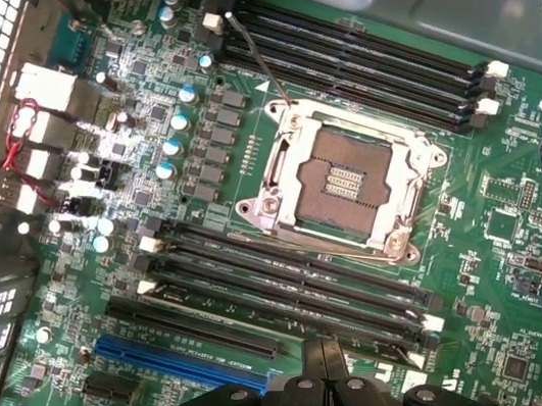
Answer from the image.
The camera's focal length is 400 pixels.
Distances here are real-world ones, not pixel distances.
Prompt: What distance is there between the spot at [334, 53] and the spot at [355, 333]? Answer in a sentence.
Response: They're about 15.2 cm apart.

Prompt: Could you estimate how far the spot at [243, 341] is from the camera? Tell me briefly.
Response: 21.0 cm from the camera.

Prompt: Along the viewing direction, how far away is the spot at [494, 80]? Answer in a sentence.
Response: Its depth is about 20.1 cm.

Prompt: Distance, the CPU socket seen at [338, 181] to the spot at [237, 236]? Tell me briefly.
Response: Roughly 6.3 cm in a straight line.

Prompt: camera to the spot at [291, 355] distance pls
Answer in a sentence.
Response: The spot at [291, 355] sits about 21.8 cm away.

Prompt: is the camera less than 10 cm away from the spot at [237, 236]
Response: No.

